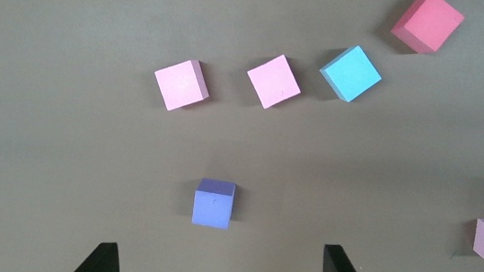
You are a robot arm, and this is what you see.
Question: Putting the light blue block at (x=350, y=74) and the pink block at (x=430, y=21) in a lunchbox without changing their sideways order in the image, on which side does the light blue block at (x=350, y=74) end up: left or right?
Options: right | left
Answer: left

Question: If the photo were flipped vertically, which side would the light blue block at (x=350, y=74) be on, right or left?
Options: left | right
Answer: right

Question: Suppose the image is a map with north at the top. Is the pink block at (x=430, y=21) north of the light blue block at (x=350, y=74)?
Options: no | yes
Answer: yes

